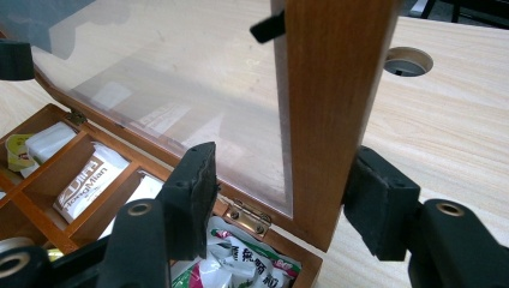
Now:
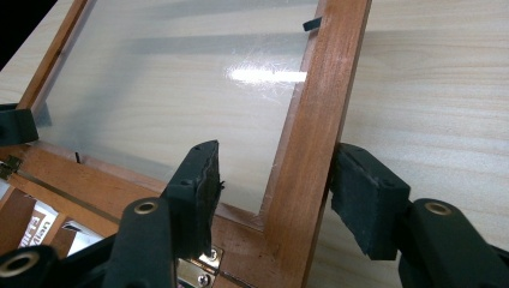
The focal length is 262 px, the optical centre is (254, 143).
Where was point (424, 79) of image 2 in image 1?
[415, 145]
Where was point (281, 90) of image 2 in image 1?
hidden
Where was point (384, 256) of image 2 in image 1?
on the gripper
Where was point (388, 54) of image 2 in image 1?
[393, 121]
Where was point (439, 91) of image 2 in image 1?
[423, 156]
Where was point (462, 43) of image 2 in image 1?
[444, 129]
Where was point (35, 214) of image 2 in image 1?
[94, 159]
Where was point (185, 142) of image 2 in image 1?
[224, 139]
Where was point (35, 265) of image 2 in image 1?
on the gripper
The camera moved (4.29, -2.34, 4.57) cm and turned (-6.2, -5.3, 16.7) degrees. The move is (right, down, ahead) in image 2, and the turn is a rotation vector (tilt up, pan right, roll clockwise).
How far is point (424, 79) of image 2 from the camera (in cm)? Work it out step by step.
Same point in image 1: (415, 145)
Lens distortion: small
Corrected for the turn = (415, 145) rotated by (6.2, 5.3, -16.7) degrees = (442, 62)
Shift in x = 442 - 424 = 18 px
Pixels from centre = 442 - 254 = 188 px
Depth = (focal length · move right - pixels from centre · move ahead) / shift = (262 · 4.29 - 188 · 4.57) / 18 = (1123.98 - 859.16) / 18 = 264.82 / 18 = 14.7 cm
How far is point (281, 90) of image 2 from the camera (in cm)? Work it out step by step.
Same point in image 1: hidden, so can't triangulate
Depth ≈ 18.5 cm
